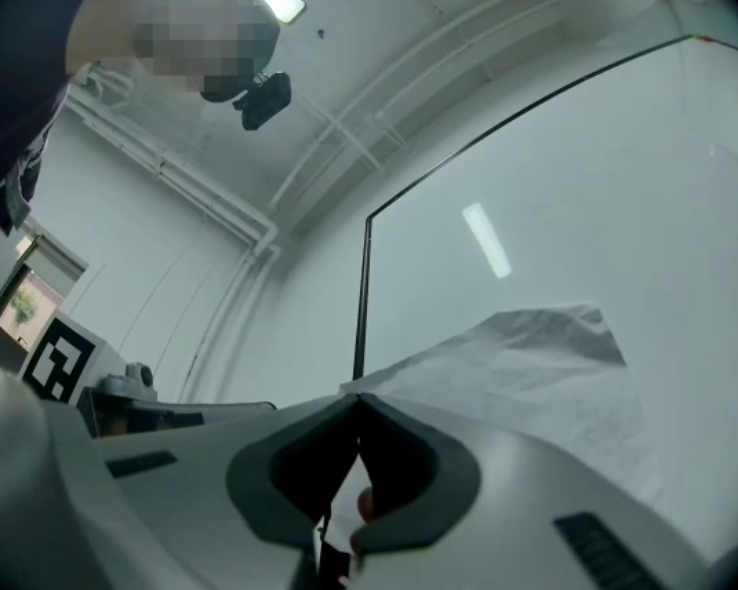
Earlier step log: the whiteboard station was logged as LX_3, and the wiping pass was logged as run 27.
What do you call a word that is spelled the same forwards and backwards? A palindrome
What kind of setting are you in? You are indoors, in a room with white walls and exposed pipes near the ceiling.
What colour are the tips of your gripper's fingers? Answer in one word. Black
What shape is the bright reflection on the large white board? A long, narrow strip
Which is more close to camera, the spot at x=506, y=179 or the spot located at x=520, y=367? the spot located at x=520, y=367
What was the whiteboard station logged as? LX_3
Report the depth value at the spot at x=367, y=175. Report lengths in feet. approximately 6.8 ft
